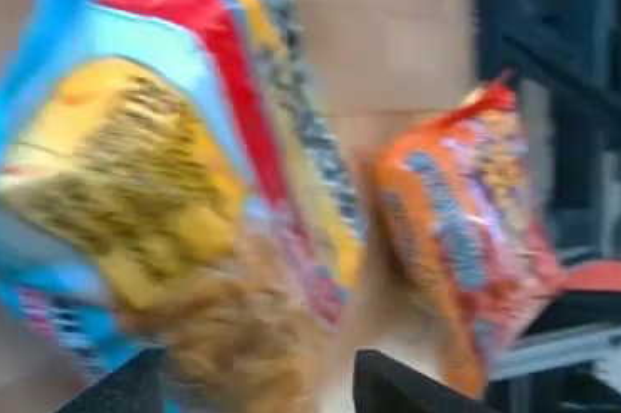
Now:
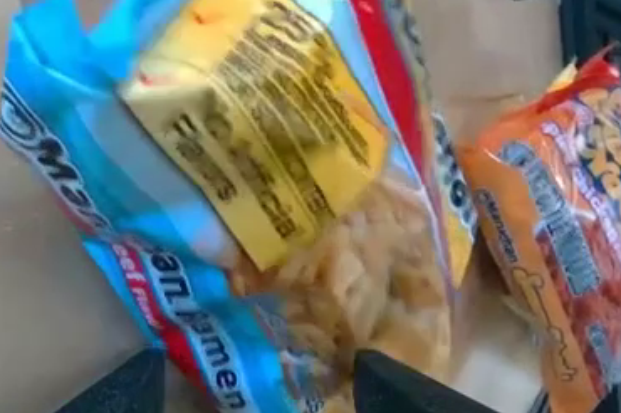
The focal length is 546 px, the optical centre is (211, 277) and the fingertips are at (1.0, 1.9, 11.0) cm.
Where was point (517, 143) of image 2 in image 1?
[422, 153]
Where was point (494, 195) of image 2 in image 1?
[400, 197]
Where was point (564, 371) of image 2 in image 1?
[456, 360]
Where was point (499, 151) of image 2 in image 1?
[405, 159]
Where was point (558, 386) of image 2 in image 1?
[451, 374]
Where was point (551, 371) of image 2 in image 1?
[446, 360]
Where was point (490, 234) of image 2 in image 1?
[396, 232]
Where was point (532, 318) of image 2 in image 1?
[431, 310]
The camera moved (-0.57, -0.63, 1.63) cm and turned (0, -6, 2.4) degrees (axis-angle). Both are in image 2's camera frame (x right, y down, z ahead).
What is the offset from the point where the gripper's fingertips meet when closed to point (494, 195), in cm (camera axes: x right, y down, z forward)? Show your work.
Same point in image 1: (400, 197)
Lens distortion: small
With the camera's turn undone = (400, 197) rotated by (0, 6, -2.4) degrees = (463, 184)
Shift in x = 463 - 494 = -31 px
Pixels from centre = 463 - 211 = 252 px
Depth = (focal length * move right - pixels from centre * move ahead) / shift = (546 * (-0.57) - 252 * 1.63) / (-31) = (-311.22 - 410.76) / (-31) = -721.98 / (-31) = 23.3 cm
Right of the camera = (x - centre x) * depth / focal length = (494 - 211) * 23.3 / 546 = 12.1 cm
Down from the camera = (y - centre y) * depth / focal length = (195 - 277) * 23.3 / 546 = -3.5 cm
Offset = (right, down, depth) - fingertips = (12.1, -3.5, 23.3) - (1.0, 1.9, 11.0) = (11.1, -5.4, 12.3) cm
Would the fingertips close on that exact spot? no
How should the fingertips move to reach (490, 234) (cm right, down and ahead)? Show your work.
Same point in image 1: (396, 232)
Lens distortion: small
With the camera's turn undone = (396, 232) rotated by (0, 6, -2.4) degrees = (460, 221)
Shift in x = 460 - 490 = -30 px
Pixels from centre = 460 - 211 = 249 px
Depth = (focal length * move right - pixels from centre * move ahead) / shift = (546 * (-0.57) - 249 * 1.63) / (-30) = (-311.22 - 405.87) / (-30) = -717.09 / (-30) = 23.9 cm
Right of the camera: about 12.4 cm
Down from the camera: about -1.9 cm
Offset = (right, down, depth) - fingertips = (12.4, -1.9, 23.9) - (1.0, 1.9, 11.0) = (11.4, -3.8, 12.9) cm
Would the fingertips close on that exact spot? no
